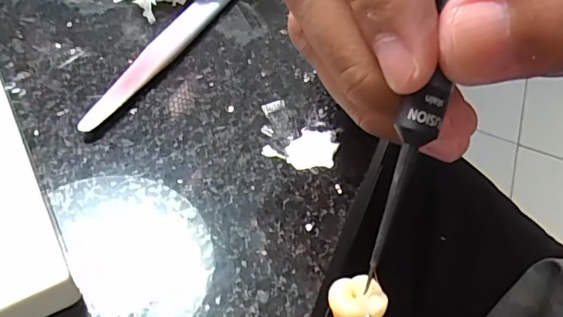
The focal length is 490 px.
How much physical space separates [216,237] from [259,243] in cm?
1.0

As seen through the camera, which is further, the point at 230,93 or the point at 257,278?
the point at 230,93

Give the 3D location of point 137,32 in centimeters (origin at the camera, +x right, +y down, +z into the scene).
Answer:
(-4.8, -4.2, 16.6)

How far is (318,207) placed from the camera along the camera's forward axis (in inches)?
4.96

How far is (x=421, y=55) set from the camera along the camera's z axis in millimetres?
86

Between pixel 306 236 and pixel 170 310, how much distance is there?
0.04 metres

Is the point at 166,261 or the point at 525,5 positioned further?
the point at 166,261

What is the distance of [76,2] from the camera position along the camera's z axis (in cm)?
17.7

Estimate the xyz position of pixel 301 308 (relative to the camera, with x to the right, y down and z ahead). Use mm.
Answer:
(5, 33, 108)

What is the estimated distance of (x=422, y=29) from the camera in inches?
3.33

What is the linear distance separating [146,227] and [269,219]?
0.03m

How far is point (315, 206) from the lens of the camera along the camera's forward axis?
0.13 metres

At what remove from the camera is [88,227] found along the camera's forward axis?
11.8 cm

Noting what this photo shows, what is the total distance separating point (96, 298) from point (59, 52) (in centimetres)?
8.7

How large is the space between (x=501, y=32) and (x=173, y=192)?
0.08m

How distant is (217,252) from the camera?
4.56 inches

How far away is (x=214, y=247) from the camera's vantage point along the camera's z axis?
0.12 m

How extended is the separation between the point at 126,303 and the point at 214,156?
0.04 meters

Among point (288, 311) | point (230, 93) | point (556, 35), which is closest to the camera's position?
point (556, 35)

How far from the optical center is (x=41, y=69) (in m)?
0.15

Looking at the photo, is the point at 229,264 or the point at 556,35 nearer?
the point at 556,35

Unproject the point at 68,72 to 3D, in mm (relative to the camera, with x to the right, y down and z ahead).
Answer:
(-65, -26, 152)

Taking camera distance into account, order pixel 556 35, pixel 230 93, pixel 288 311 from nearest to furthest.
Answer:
pixel 556 35, pixel 288 311, pixel 230 93
